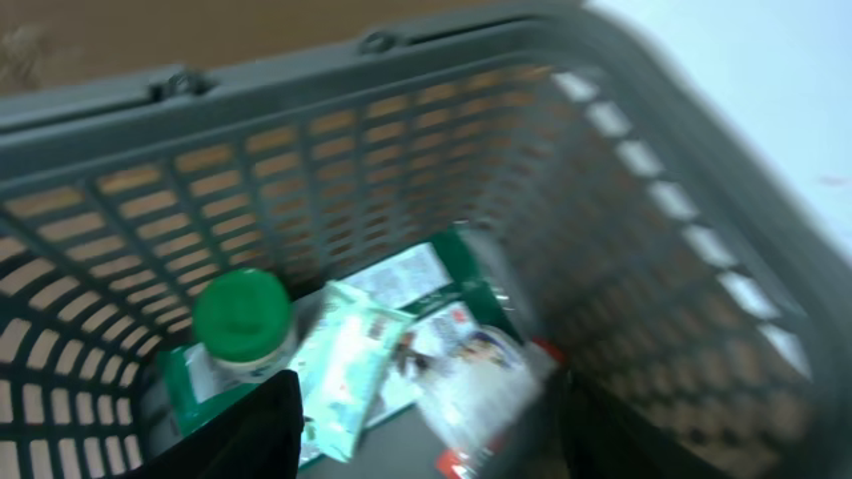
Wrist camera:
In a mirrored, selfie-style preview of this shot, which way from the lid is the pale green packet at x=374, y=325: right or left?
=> left
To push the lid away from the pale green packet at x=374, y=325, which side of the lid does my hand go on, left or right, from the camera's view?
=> right
